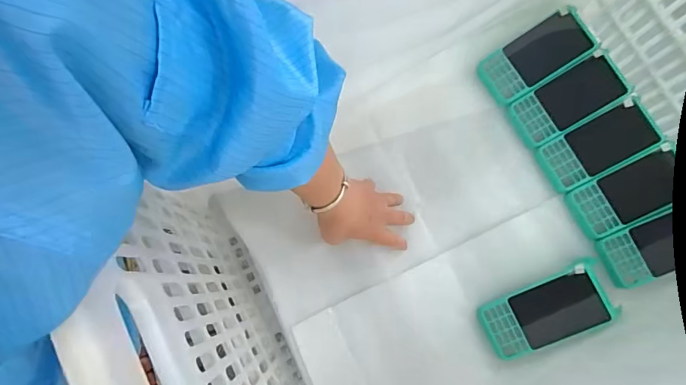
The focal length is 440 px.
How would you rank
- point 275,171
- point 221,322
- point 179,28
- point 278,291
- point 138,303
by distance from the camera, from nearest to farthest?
1. point 179,28
2. point 138,303
3. point 275,171
4. point 221,322
5. point 278,291

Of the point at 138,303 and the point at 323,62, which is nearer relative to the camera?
the point at 138,303

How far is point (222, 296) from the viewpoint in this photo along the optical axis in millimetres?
457

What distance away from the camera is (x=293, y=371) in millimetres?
583

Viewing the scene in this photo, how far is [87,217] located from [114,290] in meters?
0.086

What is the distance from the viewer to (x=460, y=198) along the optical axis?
2.000ft

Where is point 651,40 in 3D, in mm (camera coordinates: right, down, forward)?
(407, -202, 584)

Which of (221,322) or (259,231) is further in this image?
(259,231)

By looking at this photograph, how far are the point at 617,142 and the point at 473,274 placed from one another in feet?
0.869

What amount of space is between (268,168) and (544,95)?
0.450 metres

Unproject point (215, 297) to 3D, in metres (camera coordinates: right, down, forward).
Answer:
(-0.126, 0.104, 0.436)

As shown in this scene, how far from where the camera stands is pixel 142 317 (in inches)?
10.68

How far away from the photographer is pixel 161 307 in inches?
11.91

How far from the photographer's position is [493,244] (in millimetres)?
599

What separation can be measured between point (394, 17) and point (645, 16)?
402mm

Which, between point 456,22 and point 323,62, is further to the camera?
point 456,22

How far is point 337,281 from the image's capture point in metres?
0.582

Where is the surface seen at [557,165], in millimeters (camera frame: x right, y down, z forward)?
(295, -38, 607)

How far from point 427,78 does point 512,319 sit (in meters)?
0.345

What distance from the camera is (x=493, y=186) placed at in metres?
0.610

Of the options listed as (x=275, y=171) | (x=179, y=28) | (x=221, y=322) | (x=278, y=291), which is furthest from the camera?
(x=278, y=291)

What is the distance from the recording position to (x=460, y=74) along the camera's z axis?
0.632 metres

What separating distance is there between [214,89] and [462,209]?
0.433m
